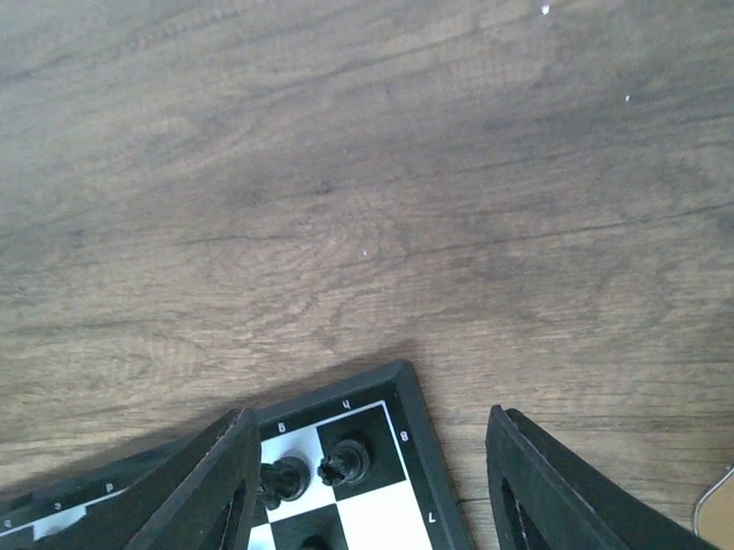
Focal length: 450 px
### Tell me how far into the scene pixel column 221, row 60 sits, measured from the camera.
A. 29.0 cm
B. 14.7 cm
A.

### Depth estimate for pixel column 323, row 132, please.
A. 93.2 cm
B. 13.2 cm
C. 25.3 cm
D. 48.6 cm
C.

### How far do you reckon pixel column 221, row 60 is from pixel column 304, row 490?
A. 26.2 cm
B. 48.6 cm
A.

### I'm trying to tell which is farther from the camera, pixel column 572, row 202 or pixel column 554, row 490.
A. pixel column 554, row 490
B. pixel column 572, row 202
B.

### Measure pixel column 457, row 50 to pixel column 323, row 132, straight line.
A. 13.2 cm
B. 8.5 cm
B.

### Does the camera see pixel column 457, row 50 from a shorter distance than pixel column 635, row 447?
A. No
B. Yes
A.

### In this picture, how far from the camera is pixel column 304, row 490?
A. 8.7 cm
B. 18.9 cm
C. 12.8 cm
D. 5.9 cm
B.

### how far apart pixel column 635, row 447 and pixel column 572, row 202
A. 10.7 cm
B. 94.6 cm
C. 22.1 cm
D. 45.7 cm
A.

